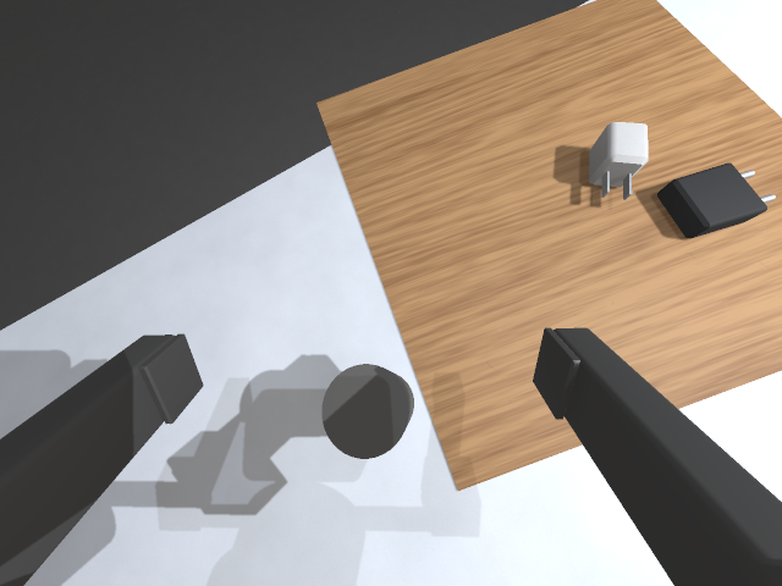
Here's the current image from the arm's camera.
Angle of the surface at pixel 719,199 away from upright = 90 deg
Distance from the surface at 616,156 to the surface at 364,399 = 8 in
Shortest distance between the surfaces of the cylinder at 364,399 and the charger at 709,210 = 8 in
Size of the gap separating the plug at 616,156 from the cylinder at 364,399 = 7 in
